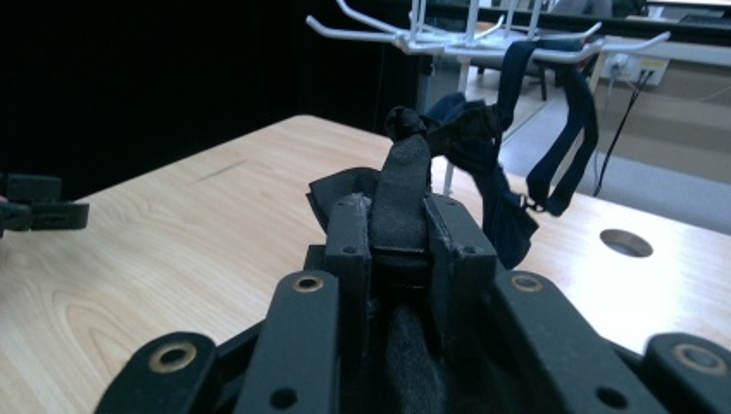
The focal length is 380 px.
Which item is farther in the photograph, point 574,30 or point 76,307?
point 574,30

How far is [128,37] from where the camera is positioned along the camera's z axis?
3.337ft

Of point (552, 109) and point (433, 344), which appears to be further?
point (552, 109)

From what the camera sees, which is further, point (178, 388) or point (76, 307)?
point (76, 307)

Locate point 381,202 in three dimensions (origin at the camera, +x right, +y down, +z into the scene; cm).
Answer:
(0.5, -0.1, 11.1)

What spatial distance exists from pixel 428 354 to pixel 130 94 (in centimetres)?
125.3

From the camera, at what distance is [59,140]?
96.3 centimetres

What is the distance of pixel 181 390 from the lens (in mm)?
51

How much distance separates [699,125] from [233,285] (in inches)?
58.81

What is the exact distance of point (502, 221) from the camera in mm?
232

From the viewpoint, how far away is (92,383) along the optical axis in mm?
255

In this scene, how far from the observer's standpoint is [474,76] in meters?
3.496

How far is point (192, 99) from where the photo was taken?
1.240 meters

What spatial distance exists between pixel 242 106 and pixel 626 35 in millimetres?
1223

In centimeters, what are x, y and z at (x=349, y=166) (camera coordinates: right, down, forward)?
(-2.2, -5.7, 53.4)

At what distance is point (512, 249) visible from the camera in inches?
9.38

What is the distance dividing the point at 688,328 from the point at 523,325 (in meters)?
0.355

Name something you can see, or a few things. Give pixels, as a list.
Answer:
- black fabric bow tie (406, 183)
